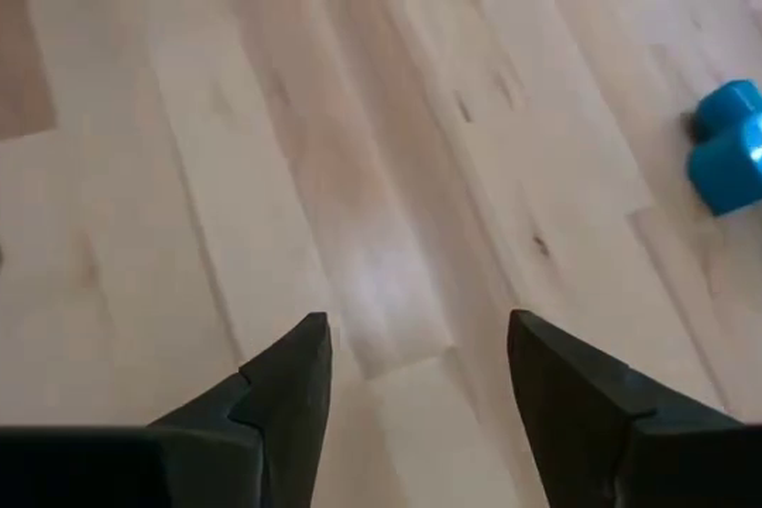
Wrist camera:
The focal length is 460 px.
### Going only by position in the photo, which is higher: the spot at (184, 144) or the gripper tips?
The spot at (184, 144) is higher in the photo.

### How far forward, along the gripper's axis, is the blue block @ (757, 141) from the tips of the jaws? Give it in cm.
Roughly 12.5 cm.

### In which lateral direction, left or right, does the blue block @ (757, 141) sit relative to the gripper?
Should be right.

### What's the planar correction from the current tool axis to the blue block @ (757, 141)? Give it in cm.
Move the gripper 17.2 cm right and 3.1 cm up.

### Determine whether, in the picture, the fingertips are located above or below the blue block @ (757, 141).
The fingertips appear below the blue block @ (757, 141) in the picture.

